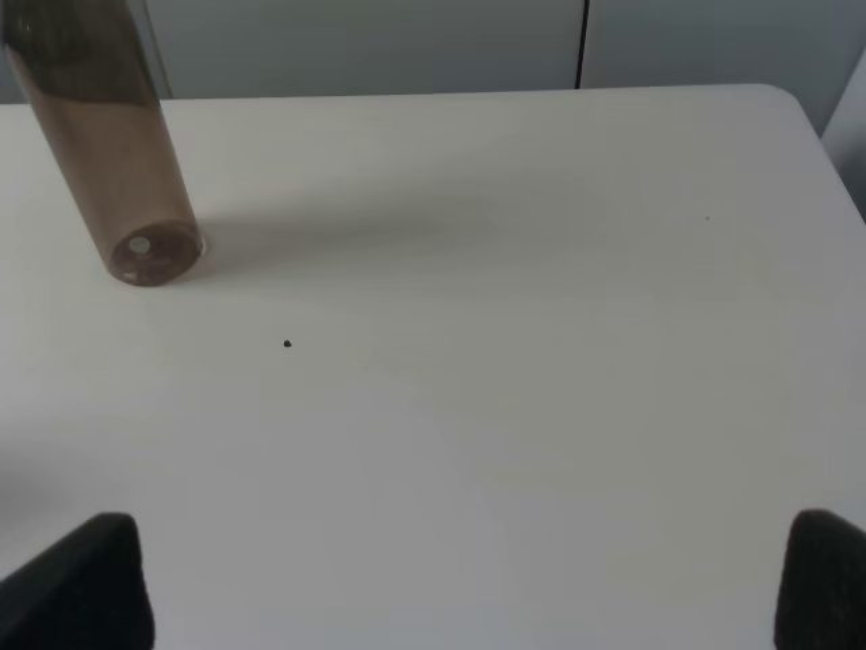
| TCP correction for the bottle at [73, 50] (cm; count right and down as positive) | [-16.5, -4.2] |
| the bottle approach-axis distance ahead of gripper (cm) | 32.1 |
